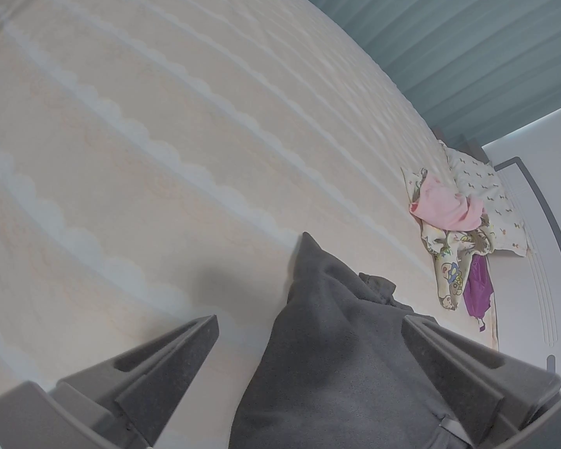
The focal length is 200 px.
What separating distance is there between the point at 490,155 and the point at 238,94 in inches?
70.50

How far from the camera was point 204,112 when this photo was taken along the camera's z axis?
15.4 cm

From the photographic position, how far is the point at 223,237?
133mm

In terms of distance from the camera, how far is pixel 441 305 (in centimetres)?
28.6

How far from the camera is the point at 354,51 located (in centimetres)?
59.1

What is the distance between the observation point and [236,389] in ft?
0.34

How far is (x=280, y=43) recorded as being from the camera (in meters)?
0.27

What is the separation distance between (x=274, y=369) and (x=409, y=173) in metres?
0.40

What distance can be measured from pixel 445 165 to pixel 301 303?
3.556ft

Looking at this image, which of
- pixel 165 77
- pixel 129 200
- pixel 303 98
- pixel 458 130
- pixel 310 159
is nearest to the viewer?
pixel 129 200

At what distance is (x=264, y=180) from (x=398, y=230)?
0.21 metres

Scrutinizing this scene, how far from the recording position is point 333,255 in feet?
0.59

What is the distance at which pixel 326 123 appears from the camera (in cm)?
25.0

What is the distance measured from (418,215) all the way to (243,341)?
0.34m

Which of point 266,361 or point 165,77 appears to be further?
point 165,77

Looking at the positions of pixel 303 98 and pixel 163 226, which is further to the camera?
pixel 303 98

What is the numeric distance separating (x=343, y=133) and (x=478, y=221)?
1.024ft

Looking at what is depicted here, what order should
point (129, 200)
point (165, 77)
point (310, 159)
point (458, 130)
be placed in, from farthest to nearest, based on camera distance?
point (458, 130) > point (310, 159) > point (165, 77) > point (129, 200)

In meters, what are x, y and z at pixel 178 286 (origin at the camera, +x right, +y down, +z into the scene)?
(-0.059, 0.035, 0.109)

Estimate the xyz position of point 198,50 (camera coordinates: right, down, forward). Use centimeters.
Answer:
(-9.5, -18.6, 17.1)

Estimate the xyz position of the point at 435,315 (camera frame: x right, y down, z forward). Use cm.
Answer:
(25.6, 15.7, 26.1)

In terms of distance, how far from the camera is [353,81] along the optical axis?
396 mm

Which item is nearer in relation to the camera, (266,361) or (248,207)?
(266,361)
